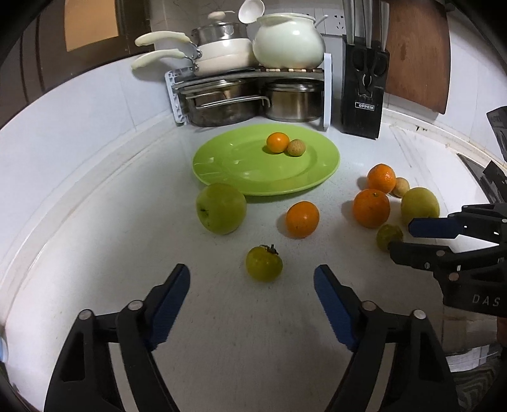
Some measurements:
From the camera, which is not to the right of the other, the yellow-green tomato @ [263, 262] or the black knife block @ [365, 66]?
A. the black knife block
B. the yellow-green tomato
B
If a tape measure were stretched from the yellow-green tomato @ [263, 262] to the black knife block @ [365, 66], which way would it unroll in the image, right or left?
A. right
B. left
A
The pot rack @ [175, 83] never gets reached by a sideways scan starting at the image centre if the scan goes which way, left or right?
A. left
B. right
B
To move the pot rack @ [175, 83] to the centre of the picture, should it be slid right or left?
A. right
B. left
A
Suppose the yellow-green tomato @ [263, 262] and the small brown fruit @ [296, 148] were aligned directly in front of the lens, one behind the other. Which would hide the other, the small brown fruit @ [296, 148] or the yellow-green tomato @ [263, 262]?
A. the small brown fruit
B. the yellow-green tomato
B
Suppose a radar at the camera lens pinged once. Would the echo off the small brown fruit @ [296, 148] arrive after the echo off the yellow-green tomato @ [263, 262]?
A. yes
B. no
A
